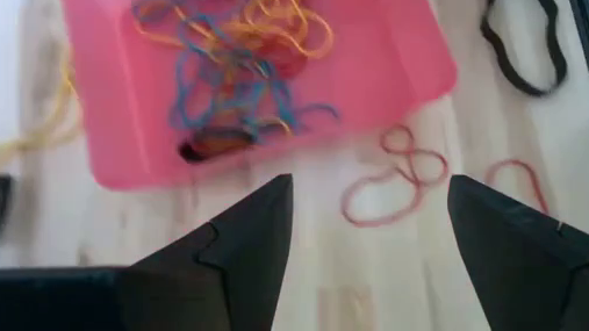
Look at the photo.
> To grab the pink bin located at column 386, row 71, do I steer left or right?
right
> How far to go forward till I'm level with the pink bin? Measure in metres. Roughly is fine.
roughly 0.24 m
